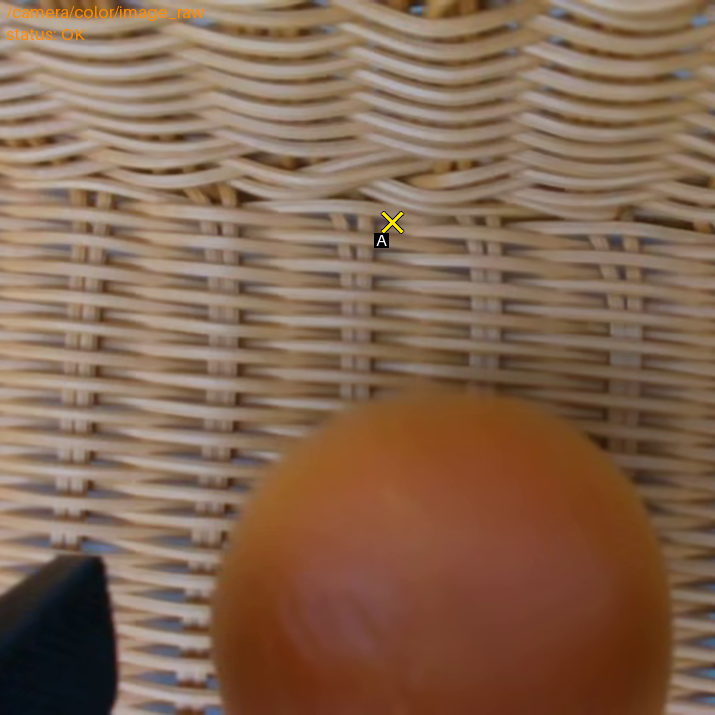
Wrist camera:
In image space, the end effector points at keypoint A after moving up.
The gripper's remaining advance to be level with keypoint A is 6.1 cm.
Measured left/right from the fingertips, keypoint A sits 0.9 cm left.
